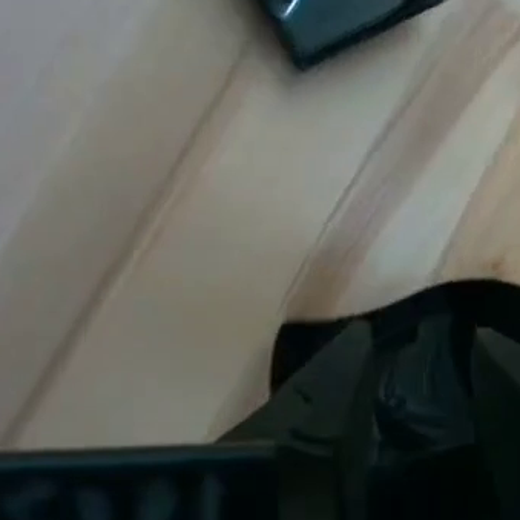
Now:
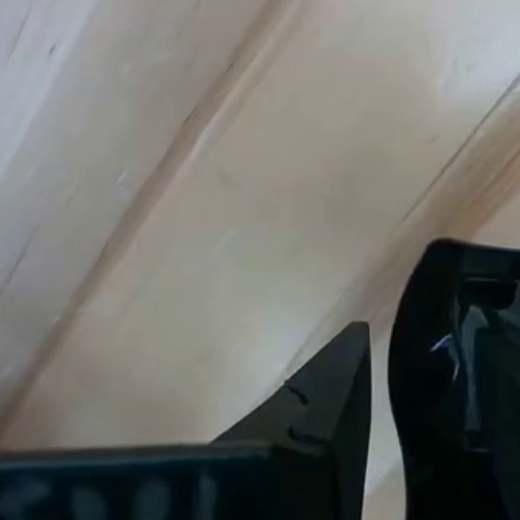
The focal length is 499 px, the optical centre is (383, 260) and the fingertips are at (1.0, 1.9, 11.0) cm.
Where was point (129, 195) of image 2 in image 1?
[69, 321]
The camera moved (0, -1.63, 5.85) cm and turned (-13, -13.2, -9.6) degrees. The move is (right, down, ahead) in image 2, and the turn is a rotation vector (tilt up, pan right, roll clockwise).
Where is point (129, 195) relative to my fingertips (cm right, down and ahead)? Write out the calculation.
Same point in image 1: (69, 321)
Lens distortion: small
Corrected for the turn = (69, 321) rotated by (13, 13.2, 9.6) degrees = (213, 168)
Disparity in x = 213 - 129 = 84 px
Pixels from centre = 213 - 383 = -170 px
Depth = (focal length * move right - pixels from centre * move ahead) / disparity = (499 * 0 - (-170) * 5.85) / 84 = (0 - (-994.5)) / 84 = 994.5 / 84 = 11.8 cm
Right of the camera = (x - centre x) * depth / focal length = (129 - 383) * 11.8 / 499 = -6.0 cm
Down from the camera = (y - centre y) * depth / focal length = (195 - 260) * 11.8 / 499 = -1.5 cm
Offset = (right, down, depth) - fingertips = (-6.0, -1.5, 11.8) - (1.0, 1.9, 11.0) = (-7.0, -3.4, 0.8) cm
Between the fingers? no
